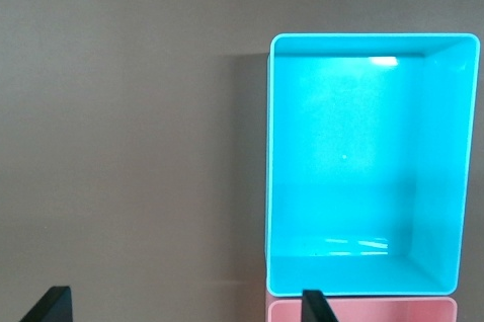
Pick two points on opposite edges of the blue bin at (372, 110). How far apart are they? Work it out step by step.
Physical span ≈ 31.3 cm
Opposite edges: (372, 34), (372, 295)
Span in pixels = 295 - 34 = 261 px
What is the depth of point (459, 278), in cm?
58.5
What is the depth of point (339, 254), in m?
0.581
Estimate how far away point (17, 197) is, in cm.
57.3
